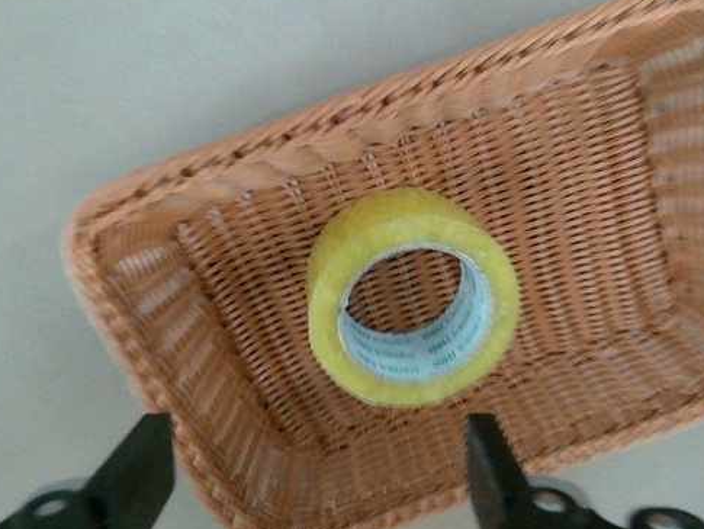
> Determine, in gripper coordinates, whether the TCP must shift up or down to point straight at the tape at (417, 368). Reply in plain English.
In the gripper's frame, pointing straight at the tape at (417, 368) requires the gripper to move down.
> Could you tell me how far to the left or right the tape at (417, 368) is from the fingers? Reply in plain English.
Close to 4.4 cm to the right.
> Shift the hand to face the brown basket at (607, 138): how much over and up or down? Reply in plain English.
Slide 15.5 cm to the right and 9.4 cm up.
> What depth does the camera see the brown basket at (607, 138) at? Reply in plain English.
Approximately 32.4 cm.
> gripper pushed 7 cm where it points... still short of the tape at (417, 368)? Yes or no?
yes
